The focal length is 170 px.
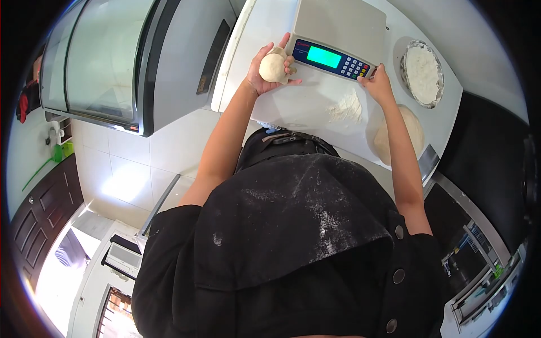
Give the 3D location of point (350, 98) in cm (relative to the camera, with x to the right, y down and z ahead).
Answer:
(20.5, -21.2, 38.4)

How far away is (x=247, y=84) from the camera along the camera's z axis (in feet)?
1.066

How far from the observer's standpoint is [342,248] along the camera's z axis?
8.7 centimetres

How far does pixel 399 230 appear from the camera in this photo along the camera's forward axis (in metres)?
0.130

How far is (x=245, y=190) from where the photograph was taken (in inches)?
6.00

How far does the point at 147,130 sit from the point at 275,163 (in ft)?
1.755

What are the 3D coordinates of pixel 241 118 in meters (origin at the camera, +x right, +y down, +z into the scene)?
(-0.061, -0.120, 0.326)

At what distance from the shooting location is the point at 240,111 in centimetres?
32.1

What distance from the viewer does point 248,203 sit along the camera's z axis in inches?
5.71

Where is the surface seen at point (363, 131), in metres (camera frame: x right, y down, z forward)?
(0.264, -0.138, 0.433)

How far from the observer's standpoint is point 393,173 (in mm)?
303

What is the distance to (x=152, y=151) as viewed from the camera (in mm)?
1265

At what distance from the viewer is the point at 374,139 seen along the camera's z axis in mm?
441
